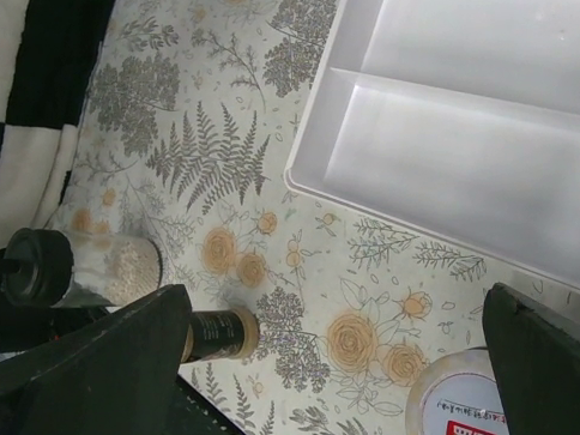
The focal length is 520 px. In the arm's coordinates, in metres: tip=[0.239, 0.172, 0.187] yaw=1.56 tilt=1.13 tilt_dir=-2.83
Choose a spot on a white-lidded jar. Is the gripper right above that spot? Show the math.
White-lidded jar: pixel (457, 424)
Where the gripper would land: (513, 296)
Error right in the picture: about 0.002 m
Error up in the picture: about -0.052 m
Picture right, in the arm's axes = (cos(yaw), sin(yaw)) = (cos(1.56), sin(1.56)) = (0.011, 1.000)
Picture up, in the arm's axes = (-sin(yaw), cos(yaw)) = (-1.000, 0.011)
Move = error right * picture right + error up * picture up = 0.002 * (0.011, 1.000) + (-0.052) * (-1.000, 0.011) = (0.052, 0.001) m
Goal = tip + move = (0.239, 0.172) + (0.052, 0.001) = (0.291, 0.173) m
Length of the move = sqrt(0.052^2 + 0.001^2) = 0.052 m
Lined up (within 0.02 m)? 0.052 >= 0.02, so no
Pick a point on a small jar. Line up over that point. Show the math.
Small jar: pixel (79, 269)
Where the gripper would land: (513, 296)
Error right in the picture: about -0.336 m
Error up in the picture: about 0.028 m
Picture right, in the arm's axes = (cos(yaw), sin(yaw)) = (cos(1.56), sin(1.56)) = (0.011, 1.000)
Picture up, in the arm's axes = (-sin(yaw), cos(yaw)) = (-1.000, 0.011)
Move = error right * picture right + error up * picture up = -0.336 * (0.011, 1.000) + 0.028 * (-1.000, 0.011) = (-0.032, -0.336) m
Goal = tip + move = (0.239, 0.172) + (-0.032, -0.336) = (0.207, -0.164) m
Length of the move = sqrt((-0.032)^2 + (-0.336)^2) = 0.338 m
Lined up to begin with (within 0.02 m)? 0.338 >= 0.02, so no
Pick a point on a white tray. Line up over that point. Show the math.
White tray: pixel (573, 112)
Where the gripper would land: (513, 296)
Error right in the picture: about 0.040 m
Error up in the picture: about 0.102 m
Picture right, in the arm's axes = (cos(yaw), sin(yaw)) = (cos(1.56), sin(1.56)) = (0.011, 1.000)
Picture up, in the arm's axes = (-sin(yaw), cos(yaw)) = (-1.000, 0.011)
Move = error right * picture right + error up * picture up = 0.040 * (0.011, 1.000) + 0.102 * (-1.000, 0.011) = (-0.102, 0.041) m
Goal = tip + move = (0.239, 0.172) + (-0.102, 0.041) = (0.137, 0.213) m
Length of the move = sqrt((-0.102)^2 + 0.041^2) = 0.110 m
Lined up to begin with (within 0.02 m)? 0.110 >= 0.02, so no
